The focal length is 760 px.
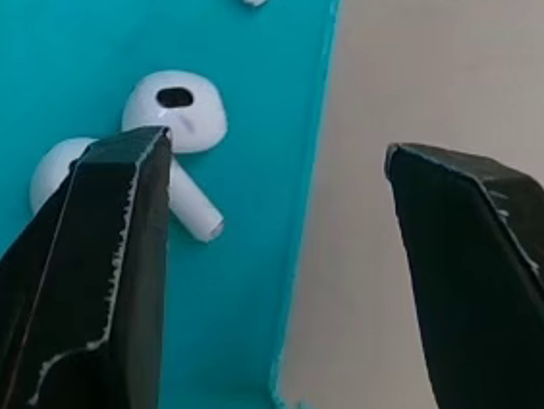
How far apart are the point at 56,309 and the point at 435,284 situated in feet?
0.146

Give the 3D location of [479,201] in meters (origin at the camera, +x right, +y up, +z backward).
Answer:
(0.021, 0.000, -0.078)

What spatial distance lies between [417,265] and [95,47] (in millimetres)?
72

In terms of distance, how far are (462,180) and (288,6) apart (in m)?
0.070

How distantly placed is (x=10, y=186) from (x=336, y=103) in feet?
0.203

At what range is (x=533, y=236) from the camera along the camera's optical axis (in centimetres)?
7.3

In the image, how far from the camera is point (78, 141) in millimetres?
132

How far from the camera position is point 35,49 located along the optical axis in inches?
5.13

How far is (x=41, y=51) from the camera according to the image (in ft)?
0.429

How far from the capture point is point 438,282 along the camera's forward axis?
88mm

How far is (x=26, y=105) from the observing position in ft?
0.430

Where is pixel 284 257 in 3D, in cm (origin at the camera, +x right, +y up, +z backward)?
(0.2, -1.0, -14.5)

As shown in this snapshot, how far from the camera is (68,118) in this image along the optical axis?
0.134 meters

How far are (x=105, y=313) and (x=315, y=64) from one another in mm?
90

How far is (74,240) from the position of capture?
2.74 inches

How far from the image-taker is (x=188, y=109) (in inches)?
5.17

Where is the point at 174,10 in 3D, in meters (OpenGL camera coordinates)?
(-0.018, 0.035, -0.136)
